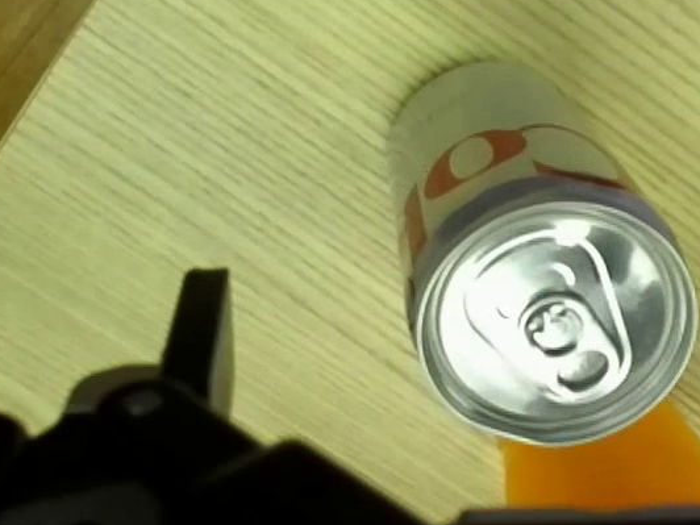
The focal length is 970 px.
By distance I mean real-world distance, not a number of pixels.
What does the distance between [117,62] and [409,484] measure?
0.173 metres

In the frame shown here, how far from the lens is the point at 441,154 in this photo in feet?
0.747

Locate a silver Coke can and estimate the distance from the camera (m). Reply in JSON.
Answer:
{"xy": [553, 323], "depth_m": 0.196}

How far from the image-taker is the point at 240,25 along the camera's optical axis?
265 millimetres

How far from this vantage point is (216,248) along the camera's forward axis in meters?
0.296

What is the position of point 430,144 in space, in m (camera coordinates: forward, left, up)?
(0.239, -0.020, 0.030)

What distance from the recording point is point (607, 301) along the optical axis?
19.5cm

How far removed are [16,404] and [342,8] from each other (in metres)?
0.170

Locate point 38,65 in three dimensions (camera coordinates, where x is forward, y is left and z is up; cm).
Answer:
(102.4, 33.9, 21.5)

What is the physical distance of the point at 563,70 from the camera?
0.273m

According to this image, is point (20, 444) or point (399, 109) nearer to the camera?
point (20, 444)

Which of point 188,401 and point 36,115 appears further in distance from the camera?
point 36,115

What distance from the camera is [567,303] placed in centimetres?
19.4

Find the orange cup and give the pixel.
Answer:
(619, 466)

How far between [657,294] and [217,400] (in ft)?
0.330

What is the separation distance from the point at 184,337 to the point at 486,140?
0.110 metres

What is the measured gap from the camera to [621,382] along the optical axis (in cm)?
19.9

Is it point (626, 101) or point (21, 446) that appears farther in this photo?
point (626, 101)

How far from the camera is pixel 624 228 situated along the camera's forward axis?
0.622ft
